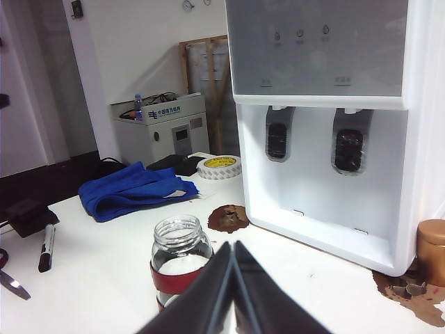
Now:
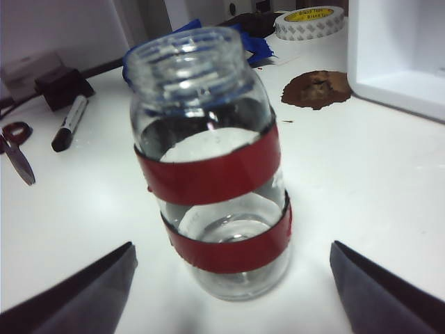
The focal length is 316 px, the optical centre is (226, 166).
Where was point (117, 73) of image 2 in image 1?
[75, 201]
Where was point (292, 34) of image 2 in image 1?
[210, 175]
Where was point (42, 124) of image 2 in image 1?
[16, 249]
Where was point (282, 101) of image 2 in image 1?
[208, 227]
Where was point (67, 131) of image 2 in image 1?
[48, 255]
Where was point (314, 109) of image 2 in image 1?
[228, 233]
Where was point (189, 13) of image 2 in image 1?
[116, 135]
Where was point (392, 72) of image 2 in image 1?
[269, 210]
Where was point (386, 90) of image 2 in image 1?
[266, 221]
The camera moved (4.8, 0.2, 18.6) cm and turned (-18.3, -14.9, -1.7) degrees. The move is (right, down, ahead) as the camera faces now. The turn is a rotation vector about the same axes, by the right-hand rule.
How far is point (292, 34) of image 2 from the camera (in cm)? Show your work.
In image 1: (210, 175)
Lens distortion: small
Without the rotation = (210, 175) rotated by (18.3, 14.9, 1.7) degrees = (296, 71)
Parallax in y = 71 − 34 = 37 px
Pixels from centre = 71 − 166 = -95 px
Depth = (focal length × move down − pixels from centre × move ahead) / parallax = (316 × 0.2 − (-95) × 18.6) / 37 = (63.2 − (-1767)) / 37 = 1830.2 / 37 = 49.5 cm
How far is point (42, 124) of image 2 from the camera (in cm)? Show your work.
In image 1: (16, 249)
Lens distortion: small
Without the rotation = (16, 249) rotated by (18.3, 14.9, 1.7) degrees = (122, 138)
Parallax in x = 122 − 42 = 80 px
Pixels from centre = 122 − 226 = -104 px
Depth = (focal length × move right − pixels from centre × move ahead) / parallax = (316 × 4.8 − (-104) × 18.6) / 80 = (1516.8 − (-1934.4)) / 80 = 3451.2 / 80 = 43.1 cm
